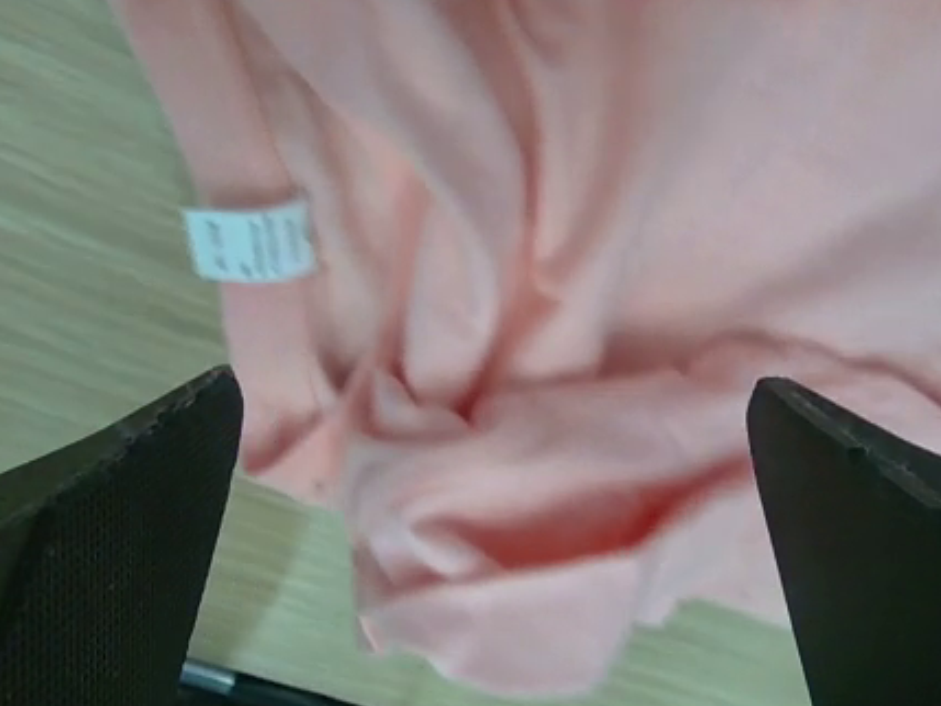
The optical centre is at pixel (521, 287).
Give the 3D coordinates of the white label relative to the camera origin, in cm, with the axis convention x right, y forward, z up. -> (-8.4, 25.2, 1.3)
